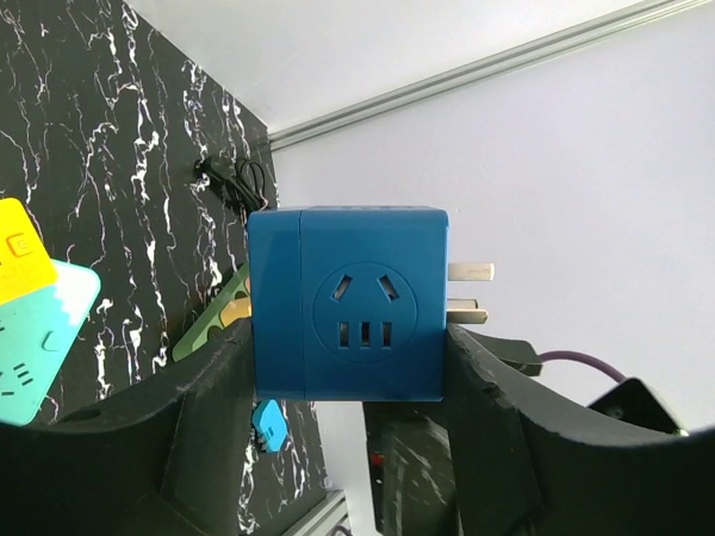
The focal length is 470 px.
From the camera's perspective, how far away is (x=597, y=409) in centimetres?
24.5

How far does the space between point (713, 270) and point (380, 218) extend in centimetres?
84.0

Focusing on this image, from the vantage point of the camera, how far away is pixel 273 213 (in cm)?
13.1

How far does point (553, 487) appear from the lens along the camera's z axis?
0.200 ft

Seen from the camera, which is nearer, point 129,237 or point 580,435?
point 580,435

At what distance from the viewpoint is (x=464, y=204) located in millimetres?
884

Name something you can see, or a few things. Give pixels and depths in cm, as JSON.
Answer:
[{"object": "adapter", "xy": [349, 300], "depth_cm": 13.1}]

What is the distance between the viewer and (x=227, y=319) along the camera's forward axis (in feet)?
1.926

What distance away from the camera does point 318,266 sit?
0.425 ft

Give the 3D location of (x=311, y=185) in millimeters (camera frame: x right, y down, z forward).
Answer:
(-97, -174, 983)

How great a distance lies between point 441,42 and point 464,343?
0.819 m

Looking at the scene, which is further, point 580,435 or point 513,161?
point 513,161

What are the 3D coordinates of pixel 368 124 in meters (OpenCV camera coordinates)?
(0.023, -0.296, 0.965)

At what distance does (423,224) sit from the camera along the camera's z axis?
127 mm

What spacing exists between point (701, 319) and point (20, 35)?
3.199 feet

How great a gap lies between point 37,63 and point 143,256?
0.699 feet

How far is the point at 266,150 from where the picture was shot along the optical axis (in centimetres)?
94.3
